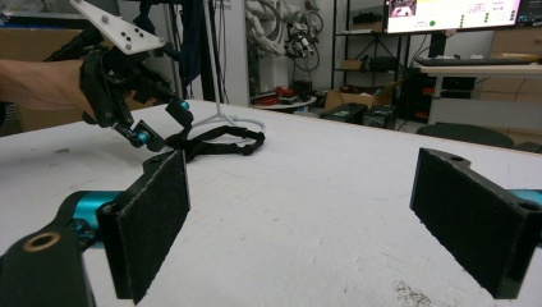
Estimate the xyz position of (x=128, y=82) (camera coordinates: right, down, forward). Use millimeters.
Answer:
(-176, -86, 340)

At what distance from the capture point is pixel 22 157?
37.9cm

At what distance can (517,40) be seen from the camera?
1859mm

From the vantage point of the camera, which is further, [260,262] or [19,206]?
[19,206]

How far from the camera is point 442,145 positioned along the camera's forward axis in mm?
363

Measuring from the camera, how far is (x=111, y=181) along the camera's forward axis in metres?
0.30

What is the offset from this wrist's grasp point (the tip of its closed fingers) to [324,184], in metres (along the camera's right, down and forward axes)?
(0.044, 0.026, 0.167)

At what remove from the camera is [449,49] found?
2.54 m

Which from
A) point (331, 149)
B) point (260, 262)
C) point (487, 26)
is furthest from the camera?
point (487, 26)

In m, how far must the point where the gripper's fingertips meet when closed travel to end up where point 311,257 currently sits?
0.10

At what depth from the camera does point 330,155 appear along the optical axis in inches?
13.74

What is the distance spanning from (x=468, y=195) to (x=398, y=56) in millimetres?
2918

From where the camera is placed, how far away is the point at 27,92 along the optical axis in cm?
30.2

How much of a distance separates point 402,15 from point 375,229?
64.90 inches

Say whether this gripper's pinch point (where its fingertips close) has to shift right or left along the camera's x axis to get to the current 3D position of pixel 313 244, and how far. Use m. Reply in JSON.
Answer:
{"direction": "right", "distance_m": 0.022}

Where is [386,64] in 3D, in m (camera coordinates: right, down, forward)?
(1.148, -0.876, 2.753)

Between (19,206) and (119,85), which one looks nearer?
(19,206)

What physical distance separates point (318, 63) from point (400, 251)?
3.47 meters

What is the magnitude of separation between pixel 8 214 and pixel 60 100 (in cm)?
13.6

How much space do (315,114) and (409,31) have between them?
157.3 centimetres

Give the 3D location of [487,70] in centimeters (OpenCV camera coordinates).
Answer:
(89.3, -33.7, 113.8)

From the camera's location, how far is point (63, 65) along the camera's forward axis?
309 mm

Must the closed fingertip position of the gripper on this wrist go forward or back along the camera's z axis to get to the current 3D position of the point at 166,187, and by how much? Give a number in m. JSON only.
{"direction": "back", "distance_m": 0.028}

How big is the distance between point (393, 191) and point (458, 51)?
9.500 feet

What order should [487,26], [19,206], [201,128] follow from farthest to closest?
[487,26], [201,128], [19,206]

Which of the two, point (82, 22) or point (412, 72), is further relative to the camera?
point (412, 72)

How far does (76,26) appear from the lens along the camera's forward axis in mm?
1773
